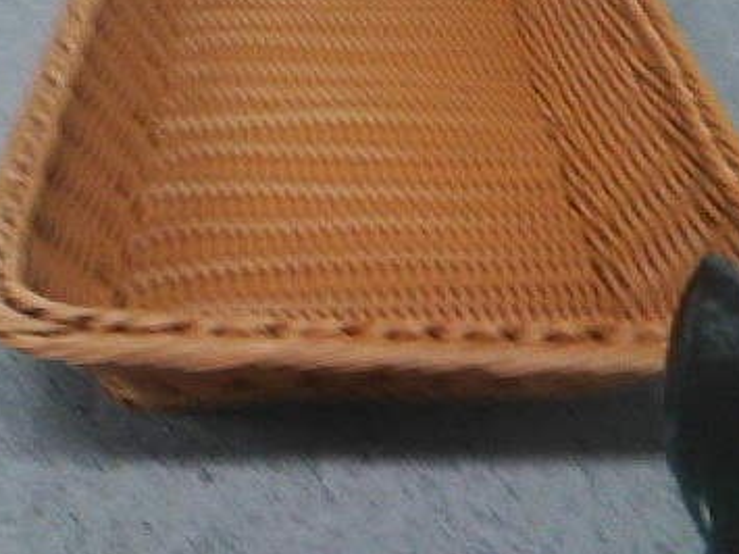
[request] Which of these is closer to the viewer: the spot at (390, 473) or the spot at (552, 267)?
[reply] The spot at (390, 473).
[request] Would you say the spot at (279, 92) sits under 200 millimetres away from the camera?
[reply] No.
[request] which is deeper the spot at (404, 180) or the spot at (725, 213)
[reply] The spot at (404, 180).
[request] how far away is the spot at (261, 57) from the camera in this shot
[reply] 463 millimetres.
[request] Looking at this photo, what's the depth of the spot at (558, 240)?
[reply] 389 millimetres.
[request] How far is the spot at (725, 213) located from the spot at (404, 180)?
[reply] 127 millimetres.
